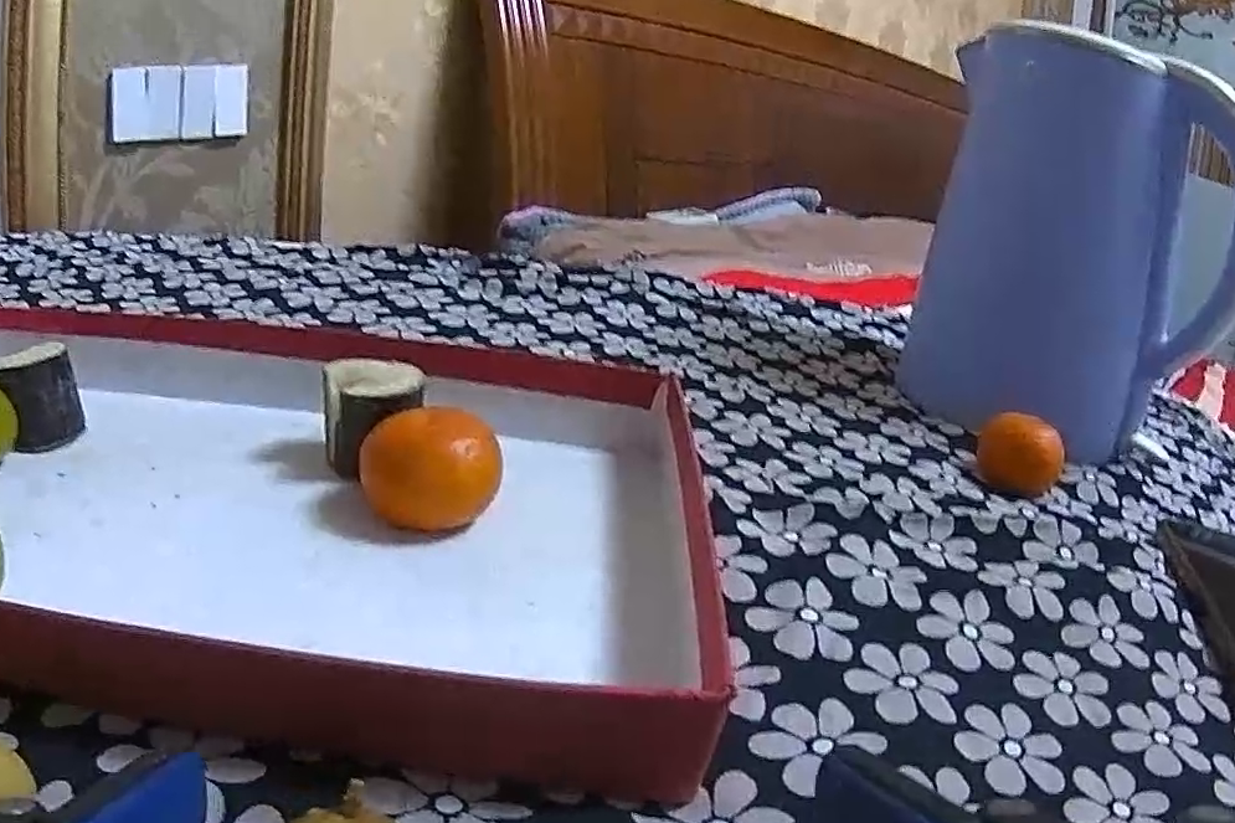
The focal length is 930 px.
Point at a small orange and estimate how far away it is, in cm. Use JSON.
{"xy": [430, 464], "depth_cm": 27.9}
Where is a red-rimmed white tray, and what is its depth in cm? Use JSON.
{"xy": [196, 576], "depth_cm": 26.1}
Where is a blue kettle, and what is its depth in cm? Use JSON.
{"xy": [1044, 291], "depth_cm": 41.7}
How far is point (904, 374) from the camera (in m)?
0.50
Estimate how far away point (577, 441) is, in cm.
35.8
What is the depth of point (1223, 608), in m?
0.28
